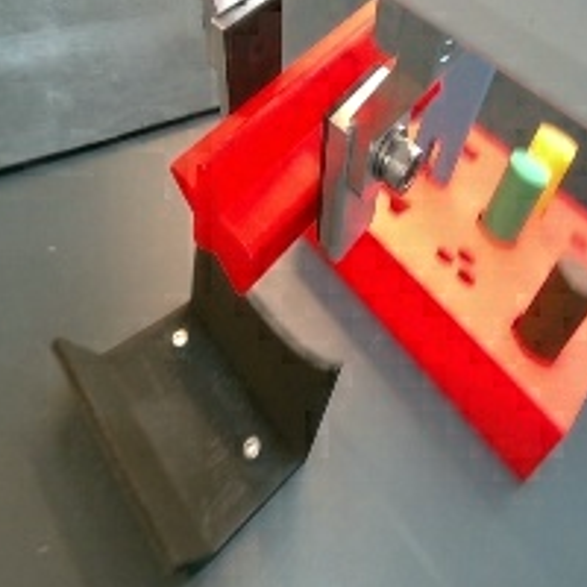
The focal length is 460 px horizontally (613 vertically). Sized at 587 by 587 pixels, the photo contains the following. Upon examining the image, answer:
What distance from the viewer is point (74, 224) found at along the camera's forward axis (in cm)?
35.4

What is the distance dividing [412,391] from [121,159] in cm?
29.4

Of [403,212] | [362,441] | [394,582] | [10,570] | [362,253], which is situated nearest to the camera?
[10,570]

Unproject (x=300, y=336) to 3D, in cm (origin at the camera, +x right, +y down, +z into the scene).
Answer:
(0.5, 2.4, 35.2)

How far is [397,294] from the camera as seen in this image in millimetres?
359

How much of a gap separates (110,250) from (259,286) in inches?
4.68

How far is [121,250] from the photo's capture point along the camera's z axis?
13.86 inches

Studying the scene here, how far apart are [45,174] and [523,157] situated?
0.399 metres

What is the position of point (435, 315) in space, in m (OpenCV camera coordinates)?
(0.104, 0.012, 0.341)

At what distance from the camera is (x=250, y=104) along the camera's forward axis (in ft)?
0.452

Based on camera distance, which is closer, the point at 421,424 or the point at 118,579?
the point at 118,579

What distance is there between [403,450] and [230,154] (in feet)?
0.782

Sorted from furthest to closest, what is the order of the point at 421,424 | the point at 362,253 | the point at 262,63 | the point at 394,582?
the point at 362,253
the point at 421,424
the point at 394,582
the point at 262,63

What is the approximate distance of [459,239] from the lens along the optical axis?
15.07 inches

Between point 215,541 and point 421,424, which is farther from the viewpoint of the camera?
point 421,424

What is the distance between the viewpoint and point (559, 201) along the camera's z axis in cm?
46.5

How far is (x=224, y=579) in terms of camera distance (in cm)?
24.6

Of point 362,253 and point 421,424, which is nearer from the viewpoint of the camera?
point 421,424

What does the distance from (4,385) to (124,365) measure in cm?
7.0

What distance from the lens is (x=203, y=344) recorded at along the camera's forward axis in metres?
0.315

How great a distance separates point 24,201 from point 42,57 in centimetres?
10.1

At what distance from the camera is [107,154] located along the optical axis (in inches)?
16.20

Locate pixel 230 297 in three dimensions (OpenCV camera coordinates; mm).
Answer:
(-41, 2, 294)
